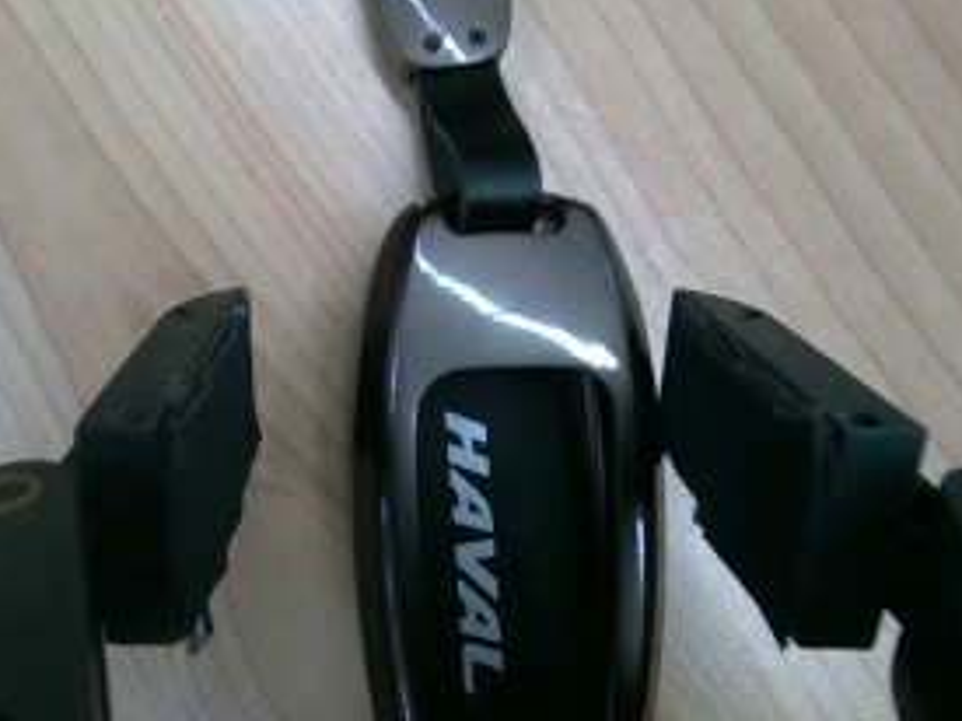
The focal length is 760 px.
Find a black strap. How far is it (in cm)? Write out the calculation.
Location: (481, 152)
Edges: (428, 158), (531, 140)
Span in pixels = √((531 - 428)² + (158 - 140)²) = 105 px
Physical span ≈ 1.5 cm
Distance = focal length × physical span / span in pixels = 760 × 1.5 / 105 = 10.9 cm
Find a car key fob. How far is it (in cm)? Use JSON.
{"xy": [505, 425], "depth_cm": 10.3}
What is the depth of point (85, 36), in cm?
11.7
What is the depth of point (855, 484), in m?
0.066
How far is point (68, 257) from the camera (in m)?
0.114
